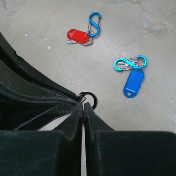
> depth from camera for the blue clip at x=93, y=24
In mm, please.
About 269 millimetres.
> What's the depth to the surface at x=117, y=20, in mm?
About 264 millimetres.
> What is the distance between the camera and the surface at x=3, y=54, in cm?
About 8.4 centimetres.
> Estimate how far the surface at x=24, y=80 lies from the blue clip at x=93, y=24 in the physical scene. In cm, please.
About 21.6 centimetres.
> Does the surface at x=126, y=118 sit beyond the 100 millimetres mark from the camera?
Yes.
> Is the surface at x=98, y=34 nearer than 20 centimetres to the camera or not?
No.
